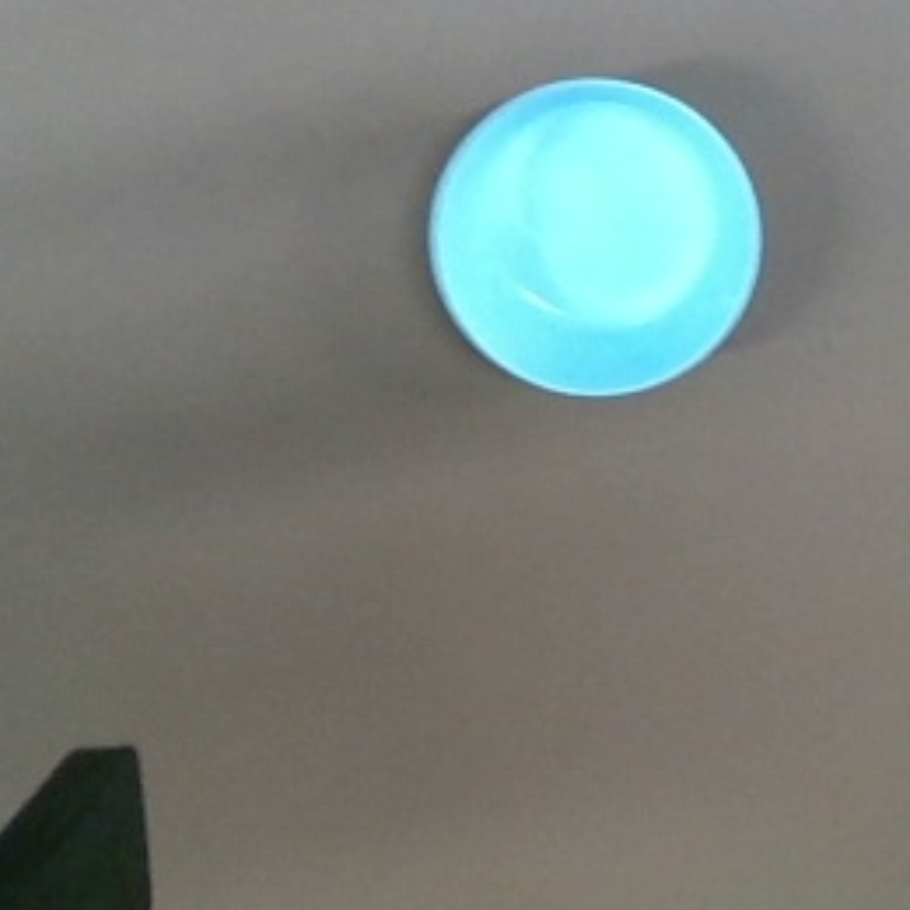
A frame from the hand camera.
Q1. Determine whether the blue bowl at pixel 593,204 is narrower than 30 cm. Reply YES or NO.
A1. YES

